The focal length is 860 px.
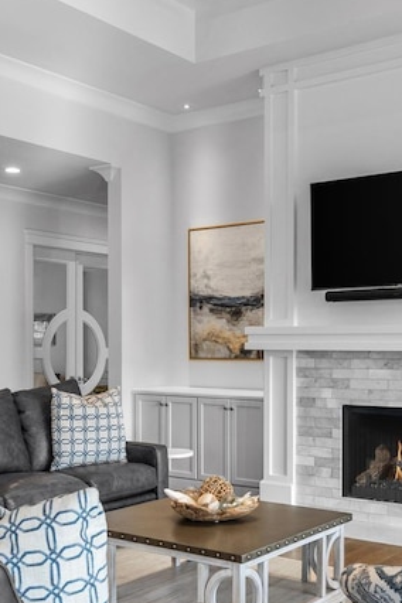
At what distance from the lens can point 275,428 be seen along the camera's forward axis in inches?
232

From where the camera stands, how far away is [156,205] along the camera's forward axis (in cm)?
713

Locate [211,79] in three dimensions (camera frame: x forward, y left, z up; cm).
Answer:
(630, -7, 153)

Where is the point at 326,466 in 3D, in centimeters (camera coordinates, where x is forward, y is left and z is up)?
(564, -84, -110)

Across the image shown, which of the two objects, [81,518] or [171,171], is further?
[171,171]

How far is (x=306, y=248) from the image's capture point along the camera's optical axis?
585 cm

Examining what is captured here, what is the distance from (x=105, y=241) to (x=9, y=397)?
14.6 ft

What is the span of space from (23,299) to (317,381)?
374 centimetres

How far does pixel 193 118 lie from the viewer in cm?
714

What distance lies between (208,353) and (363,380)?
1763 millimetres

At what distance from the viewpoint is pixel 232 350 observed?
22.5 ft

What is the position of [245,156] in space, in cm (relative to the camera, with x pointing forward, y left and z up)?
(684, -34, 110)

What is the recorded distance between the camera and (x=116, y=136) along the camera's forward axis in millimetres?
6828

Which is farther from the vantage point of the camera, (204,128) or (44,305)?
(44,305)

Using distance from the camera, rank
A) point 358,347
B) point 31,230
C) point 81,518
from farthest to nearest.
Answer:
point 31,230, point 358,347, point 81,518

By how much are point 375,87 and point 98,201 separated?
4060 mm

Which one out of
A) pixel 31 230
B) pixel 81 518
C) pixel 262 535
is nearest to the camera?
pixel 81 518

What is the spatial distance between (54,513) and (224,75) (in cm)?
495

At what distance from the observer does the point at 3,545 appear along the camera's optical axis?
64.6 inches

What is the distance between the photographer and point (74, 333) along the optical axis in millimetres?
8906

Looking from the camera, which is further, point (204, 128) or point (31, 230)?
point (31, 230)

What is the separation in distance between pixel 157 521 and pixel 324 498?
2332mm

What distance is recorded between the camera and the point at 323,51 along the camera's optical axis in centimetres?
574
